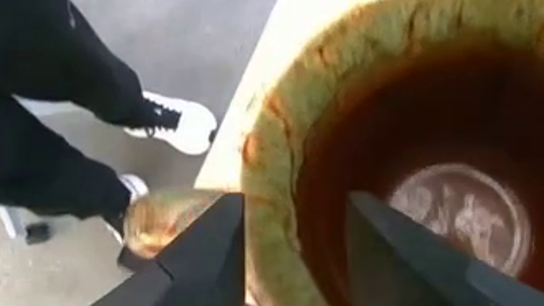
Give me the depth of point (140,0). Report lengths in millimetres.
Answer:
Approx. 1379 millimetres.
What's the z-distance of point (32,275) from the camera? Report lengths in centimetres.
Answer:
Approx. 123.7 centimetres.
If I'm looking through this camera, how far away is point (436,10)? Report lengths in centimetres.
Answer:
Approx. 11.8 centimetres.
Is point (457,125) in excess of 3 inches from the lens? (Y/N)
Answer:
Y.
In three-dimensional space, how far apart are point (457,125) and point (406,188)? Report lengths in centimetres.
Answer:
Approx. 3.3 centimetres.
